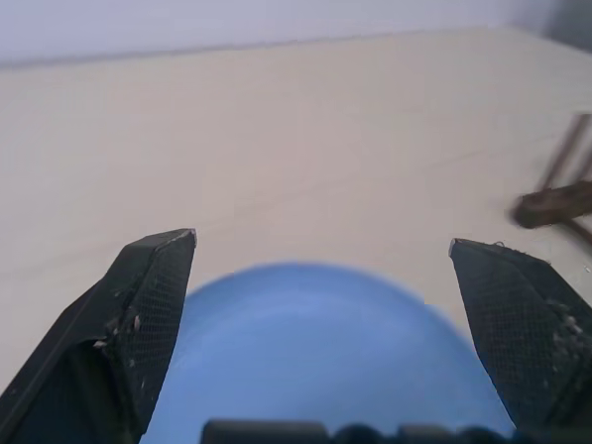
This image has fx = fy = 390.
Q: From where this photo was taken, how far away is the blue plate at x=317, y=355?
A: Approximately 21.5 centimetres
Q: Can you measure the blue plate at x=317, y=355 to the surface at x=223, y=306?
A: Approximately 6.0 centimetres
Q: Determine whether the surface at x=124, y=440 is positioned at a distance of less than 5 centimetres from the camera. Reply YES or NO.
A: NO
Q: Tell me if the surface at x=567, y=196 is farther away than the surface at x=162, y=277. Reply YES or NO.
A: YES
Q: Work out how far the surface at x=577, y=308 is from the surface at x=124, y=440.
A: Approximately 8.2 centimetres
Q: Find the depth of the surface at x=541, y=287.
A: Approximately 7.0 centimetres
